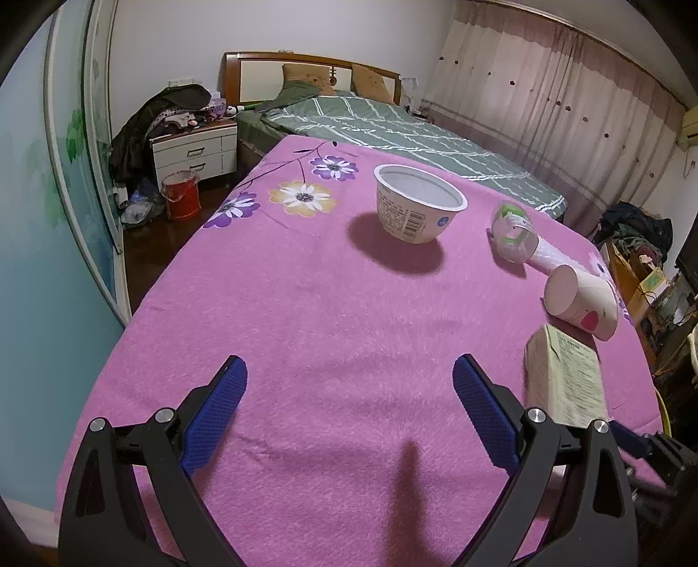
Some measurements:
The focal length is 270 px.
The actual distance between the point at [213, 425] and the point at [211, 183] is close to 1972 mm.
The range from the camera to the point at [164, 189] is 1259 mm.
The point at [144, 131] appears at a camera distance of 1079 mm.
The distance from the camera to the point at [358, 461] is 112 mm.
